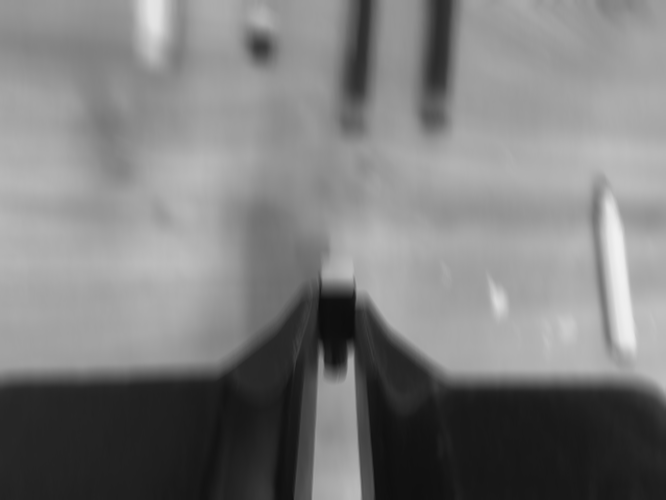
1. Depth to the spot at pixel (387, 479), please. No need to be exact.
6 cm from the camera.
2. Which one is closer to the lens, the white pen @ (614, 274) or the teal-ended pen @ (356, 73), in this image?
It's the teal-ended pen.
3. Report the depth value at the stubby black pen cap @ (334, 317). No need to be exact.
Somewhere near 14 cm.
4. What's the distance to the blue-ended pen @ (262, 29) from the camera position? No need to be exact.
14 cm or so.
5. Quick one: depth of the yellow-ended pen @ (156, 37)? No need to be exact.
About 13 cm.
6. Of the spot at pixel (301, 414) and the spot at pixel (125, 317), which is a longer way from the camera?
The more distant is the spot at pixel (125, 317).
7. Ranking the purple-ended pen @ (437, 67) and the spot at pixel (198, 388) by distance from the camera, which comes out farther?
Probably the purple-ended pen @ (437, 67).
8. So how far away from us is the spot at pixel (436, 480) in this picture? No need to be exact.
Depth: 3 cm.
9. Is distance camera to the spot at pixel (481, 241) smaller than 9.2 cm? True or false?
False
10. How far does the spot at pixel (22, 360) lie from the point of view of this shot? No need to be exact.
Its depth is about 15 cm.
